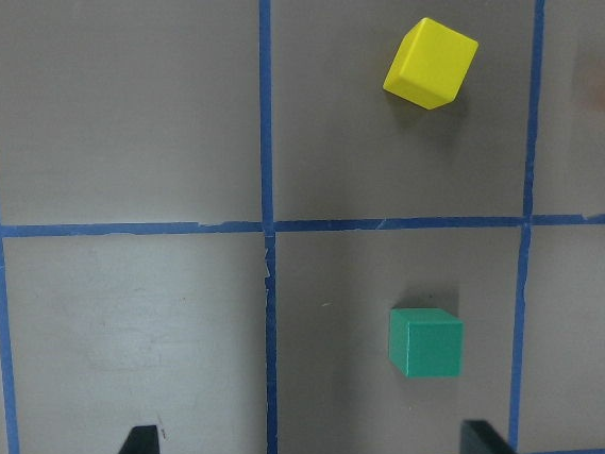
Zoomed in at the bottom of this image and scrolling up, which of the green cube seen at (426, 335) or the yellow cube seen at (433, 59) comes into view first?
the green cube
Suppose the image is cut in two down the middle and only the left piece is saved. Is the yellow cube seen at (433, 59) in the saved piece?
no
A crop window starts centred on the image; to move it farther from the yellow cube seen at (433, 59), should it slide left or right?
left
